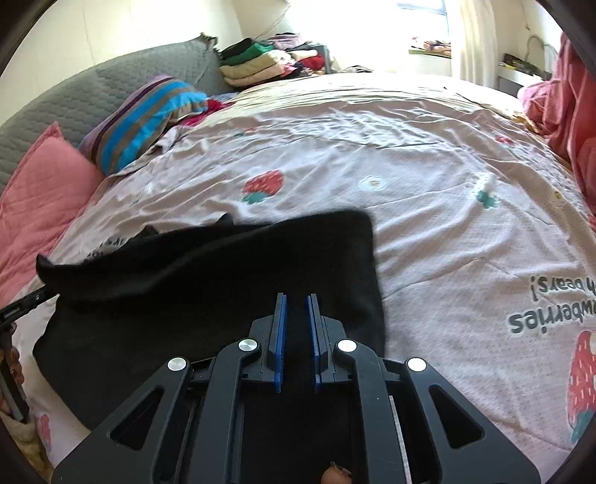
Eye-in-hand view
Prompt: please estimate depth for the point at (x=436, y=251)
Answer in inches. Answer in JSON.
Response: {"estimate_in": 7}

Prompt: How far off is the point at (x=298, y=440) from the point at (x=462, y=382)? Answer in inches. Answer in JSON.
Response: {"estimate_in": 4}

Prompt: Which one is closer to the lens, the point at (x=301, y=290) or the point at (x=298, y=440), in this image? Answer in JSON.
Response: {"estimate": "point at (x=298, y=440)"}

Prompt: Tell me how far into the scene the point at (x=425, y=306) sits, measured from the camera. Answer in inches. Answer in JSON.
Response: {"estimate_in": 6}

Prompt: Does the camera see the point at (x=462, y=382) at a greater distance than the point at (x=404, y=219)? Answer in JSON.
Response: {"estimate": false}

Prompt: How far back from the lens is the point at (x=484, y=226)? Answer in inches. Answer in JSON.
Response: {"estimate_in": 7}

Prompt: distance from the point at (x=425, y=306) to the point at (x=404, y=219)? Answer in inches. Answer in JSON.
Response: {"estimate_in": 4}

